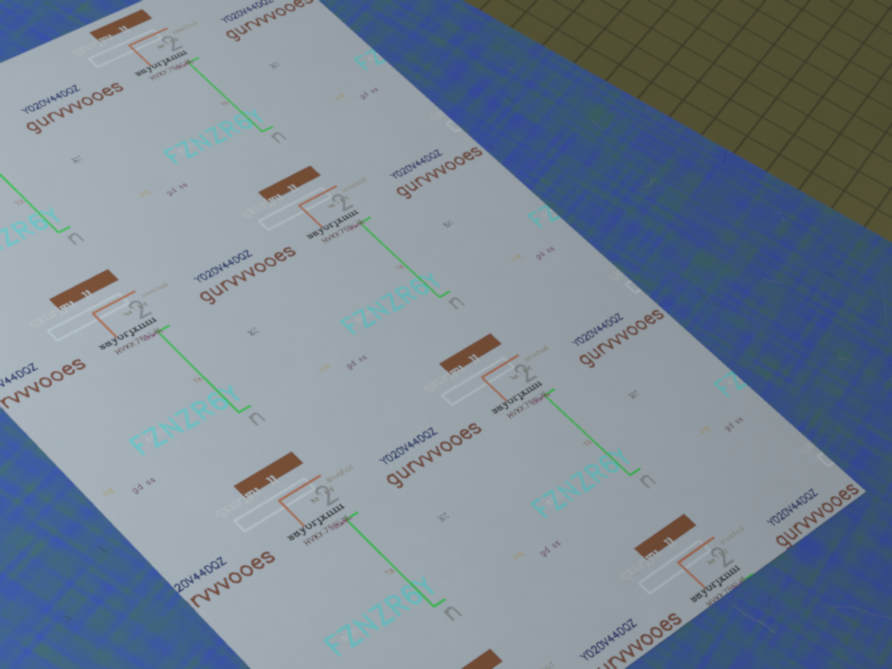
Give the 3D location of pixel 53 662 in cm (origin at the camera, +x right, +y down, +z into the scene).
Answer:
(-10.9, 9.1, 75.0)

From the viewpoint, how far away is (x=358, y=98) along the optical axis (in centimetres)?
93.1

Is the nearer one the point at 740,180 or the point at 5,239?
the point at 5,239

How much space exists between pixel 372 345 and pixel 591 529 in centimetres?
9.3

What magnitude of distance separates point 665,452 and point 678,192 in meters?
0.120

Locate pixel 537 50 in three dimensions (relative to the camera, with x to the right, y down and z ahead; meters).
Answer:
(0.033, -0.103, 0.970)

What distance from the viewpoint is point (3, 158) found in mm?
873

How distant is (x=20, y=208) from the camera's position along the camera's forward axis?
0.860 m

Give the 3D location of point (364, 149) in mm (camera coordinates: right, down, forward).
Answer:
(-28, -63, 915)

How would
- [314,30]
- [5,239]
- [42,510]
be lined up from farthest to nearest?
[314,30] → [5,239] → [42,510]

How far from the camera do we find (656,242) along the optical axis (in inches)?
36.15

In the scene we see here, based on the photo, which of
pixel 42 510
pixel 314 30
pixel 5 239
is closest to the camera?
pixel 42 510

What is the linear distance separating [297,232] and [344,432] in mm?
84

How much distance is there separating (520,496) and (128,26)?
227 millimetres

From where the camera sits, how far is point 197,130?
902 mm

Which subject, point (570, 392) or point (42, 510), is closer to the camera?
point (42, 510)

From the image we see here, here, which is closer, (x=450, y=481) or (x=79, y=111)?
(x=450, y=481)

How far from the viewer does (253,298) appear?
858mm

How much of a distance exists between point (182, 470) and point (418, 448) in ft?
0.249

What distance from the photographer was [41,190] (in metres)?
0.867

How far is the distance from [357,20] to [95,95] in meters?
0.108

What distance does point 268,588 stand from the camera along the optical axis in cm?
78.4

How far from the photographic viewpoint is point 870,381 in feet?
2.946
